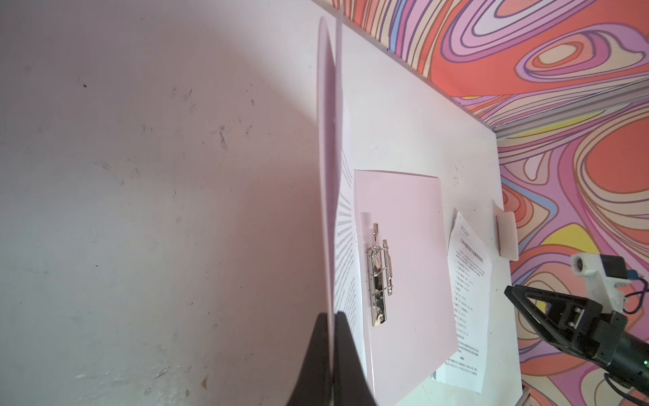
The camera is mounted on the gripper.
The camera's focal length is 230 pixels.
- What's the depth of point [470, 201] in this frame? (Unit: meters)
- 0.544 meters
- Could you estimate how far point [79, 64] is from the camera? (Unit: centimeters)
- 16.3 centimeters
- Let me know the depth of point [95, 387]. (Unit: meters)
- 0.151 meters
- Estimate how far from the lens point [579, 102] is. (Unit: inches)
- 24.1 inches
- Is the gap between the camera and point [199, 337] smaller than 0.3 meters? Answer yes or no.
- yes
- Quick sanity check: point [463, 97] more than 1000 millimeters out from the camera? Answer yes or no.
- no
